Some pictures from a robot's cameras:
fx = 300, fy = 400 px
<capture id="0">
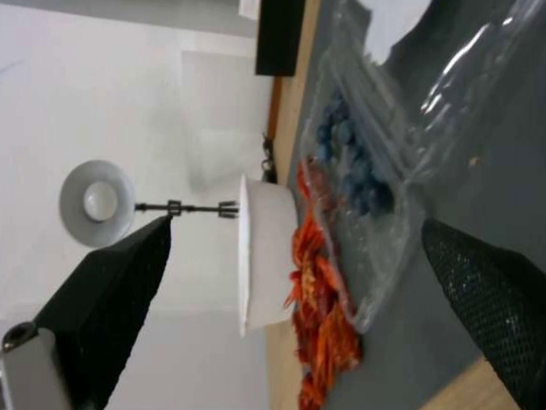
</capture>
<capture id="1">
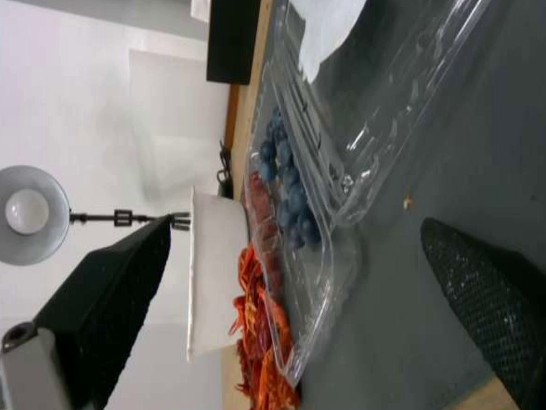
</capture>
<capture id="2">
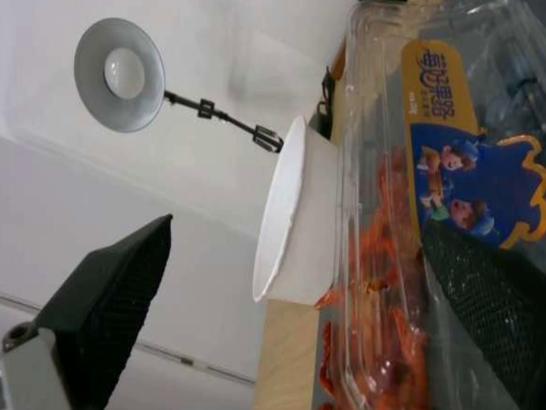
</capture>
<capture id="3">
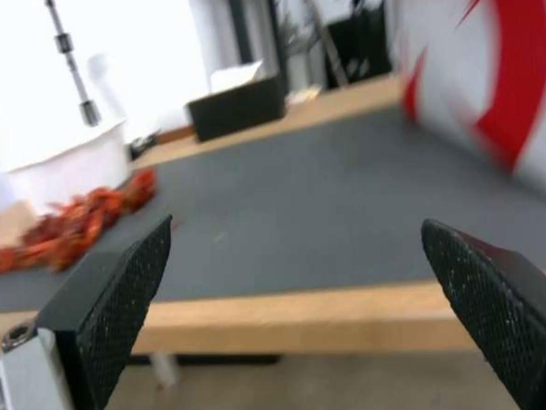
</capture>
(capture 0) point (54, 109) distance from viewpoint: 740mm
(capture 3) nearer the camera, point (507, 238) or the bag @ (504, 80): point (507, 238)
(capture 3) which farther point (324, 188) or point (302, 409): point (302, 409)
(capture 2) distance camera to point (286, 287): 398mm
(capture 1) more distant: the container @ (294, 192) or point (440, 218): the container @ (294, 192)
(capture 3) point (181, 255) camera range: 322mm
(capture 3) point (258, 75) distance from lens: 735mm
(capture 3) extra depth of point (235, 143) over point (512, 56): 410mm
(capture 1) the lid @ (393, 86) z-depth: 150mm
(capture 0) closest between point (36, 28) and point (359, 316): point (359, 316)
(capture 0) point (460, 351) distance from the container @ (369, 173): 114mm
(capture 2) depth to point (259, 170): 1008mm
